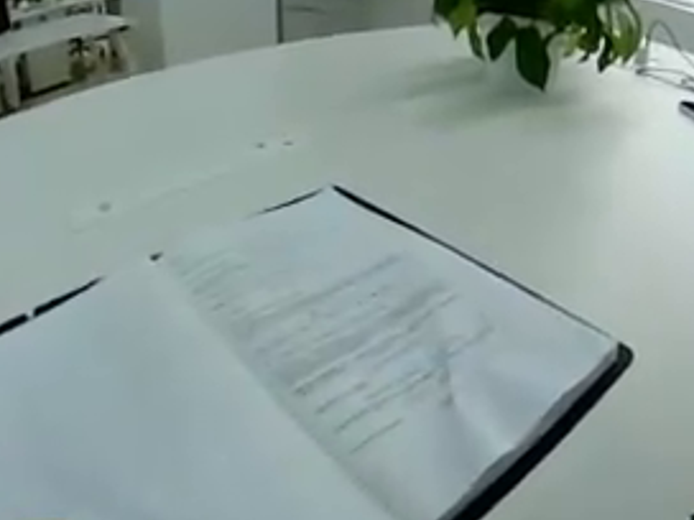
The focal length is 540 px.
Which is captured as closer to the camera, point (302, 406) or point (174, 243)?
point (302, 406)

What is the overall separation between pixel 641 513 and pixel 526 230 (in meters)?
0.277

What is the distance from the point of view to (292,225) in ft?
1.431

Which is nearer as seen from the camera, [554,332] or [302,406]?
[302,406]

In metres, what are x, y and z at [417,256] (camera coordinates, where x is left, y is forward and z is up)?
(-0.051, 0.391, 0.003)

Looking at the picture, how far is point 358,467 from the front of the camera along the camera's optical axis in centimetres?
24.4

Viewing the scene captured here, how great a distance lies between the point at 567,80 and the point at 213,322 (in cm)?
86.8

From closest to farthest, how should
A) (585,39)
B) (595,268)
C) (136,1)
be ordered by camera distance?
(595,268)
(585,39)
(136,1)

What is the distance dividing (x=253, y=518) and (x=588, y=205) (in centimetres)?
42.5

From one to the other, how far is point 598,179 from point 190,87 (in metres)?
0.688

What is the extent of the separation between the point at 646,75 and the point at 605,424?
1089 mm

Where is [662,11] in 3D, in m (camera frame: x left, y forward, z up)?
(-1.331, 1.844, 1.096)

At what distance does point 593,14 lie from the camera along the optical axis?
67.1cm

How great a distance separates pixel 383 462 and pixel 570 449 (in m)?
0.102

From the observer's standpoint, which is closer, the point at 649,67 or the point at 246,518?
the point at 246,518

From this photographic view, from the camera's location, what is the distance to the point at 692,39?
1.790 m

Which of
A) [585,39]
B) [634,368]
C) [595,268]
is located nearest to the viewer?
[634,368]

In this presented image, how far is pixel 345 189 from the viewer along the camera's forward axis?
1.695 ft

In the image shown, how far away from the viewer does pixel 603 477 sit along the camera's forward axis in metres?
0.239

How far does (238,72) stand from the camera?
37.51 inches

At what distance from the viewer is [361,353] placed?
1.020 feet

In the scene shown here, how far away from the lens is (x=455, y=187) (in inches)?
20.42

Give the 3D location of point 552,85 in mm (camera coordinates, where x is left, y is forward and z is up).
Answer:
(-358, 865, 313)
